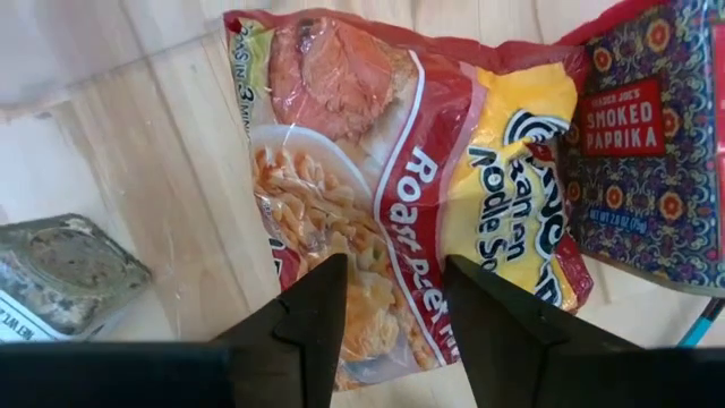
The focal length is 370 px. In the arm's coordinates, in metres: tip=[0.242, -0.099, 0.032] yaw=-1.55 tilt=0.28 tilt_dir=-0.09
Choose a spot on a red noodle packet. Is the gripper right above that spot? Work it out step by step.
Red noodle packet: pixel (397, 194)
Where the gripper would land: (398, 267)
Gap right in the picture ~ -0.002 m
Gap up in the picture ~ 0.022 m
Picture right, in the arm's axes = (cos(yaw), sin(yaw)) = (cos(-1.55), sin(-1.55)) = (0.021, -1.000)
Picture up, in the arm's axes = (-sin(yaw), cos(yaw)) = (1.000, 0.021)
Move = gap right * picture right + gap up * picture up = -0.002 * (0.021, -1.000) + 0.022 * (1.000, 0.021) = (0.022, 0.002) m
Goal = tip + move = (0.242, -0.099) + (0.022, 0.002) = (0.264, -0.097) m
Distance to move = sqrt(0.022**2 + 0.002**2) = 0.022 m
Lined up (within 0.02 m)? 0.022 >= 0.02, so no
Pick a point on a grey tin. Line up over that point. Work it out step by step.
Grey tin: pixel (61, 266)
Where the gripper would land: (398, 267)
Gap right in the picture ~ -0.114 m
Gap up in the picture ~ -0.005 m
Picture right, in the arm's axes = (cos(yaw), sin(yaw)) = (cos(-1.55), sin(-1.55)) = (0.021, -1.000)
Picture up, in the arm's axes = (-sin(yaw), cos(yaw)) = (1.000, 0.021)
Move = gap right * picture right + gap up * picture up = -0.114 * (0.021, -1.000) + (-0.005) * (1.000, 0.021) = (-0.007, 0.114) m
Goal = tip + move = (0.242, -0.099) + (-0.007, 0.114) = (0.235, 0.015) m
Distance to move = sqrt((-0.007)**2 + 0.114**2) = 0.114 m
Lined up to begin with (within 0.02 m)? 0.114 >= 0.02, so no
